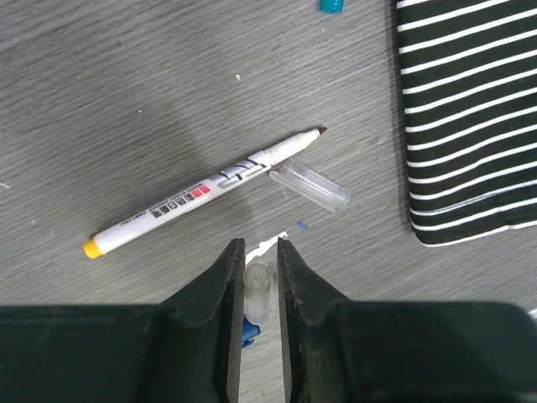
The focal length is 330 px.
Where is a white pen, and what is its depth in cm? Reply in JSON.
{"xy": [207, 189], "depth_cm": 15.9}
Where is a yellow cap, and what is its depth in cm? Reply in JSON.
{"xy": [92, 249], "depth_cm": 15.8}
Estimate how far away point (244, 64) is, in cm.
15.1
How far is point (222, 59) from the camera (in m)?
0.148
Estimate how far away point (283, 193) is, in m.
0.178
